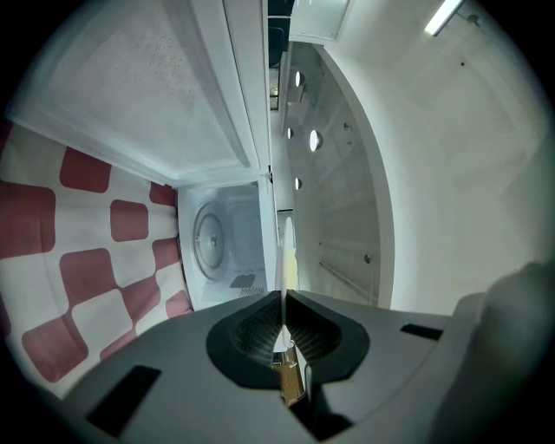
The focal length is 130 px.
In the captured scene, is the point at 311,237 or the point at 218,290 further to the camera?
the point at 311,237

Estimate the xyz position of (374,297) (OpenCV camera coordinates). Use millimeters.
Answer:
(2152, 1623, 2375)

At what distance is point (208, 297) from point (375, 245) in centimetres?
327.7

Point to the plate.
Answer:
(286, 247)

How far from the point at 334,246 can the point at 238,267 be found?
4528 millimetres

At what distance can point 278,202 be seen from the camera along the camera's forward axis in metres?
5.54

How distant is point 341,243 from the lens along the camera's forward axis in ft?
13.07

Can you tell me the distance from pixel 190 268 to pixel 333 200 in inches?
178.32

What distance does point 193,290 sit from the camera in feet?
0.89

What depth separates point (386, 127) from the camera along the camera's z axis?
109.0 centimetres

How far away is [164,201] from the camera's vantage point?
240mm

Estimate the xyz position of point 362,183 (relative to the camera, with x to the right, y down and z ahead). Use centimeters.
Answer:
(199.6, -101.7, 277.9)

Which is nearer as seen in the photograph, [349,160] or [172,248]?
[172,248]

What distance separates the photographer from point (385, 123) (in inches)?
43.09

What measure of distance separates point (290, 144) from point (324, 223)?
12.000ft

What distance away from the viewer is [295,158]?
16.949ft

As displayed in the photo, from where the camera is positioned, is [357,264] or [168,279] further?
[357,264]

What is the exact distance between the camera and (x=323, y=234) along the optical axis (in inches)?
202.14
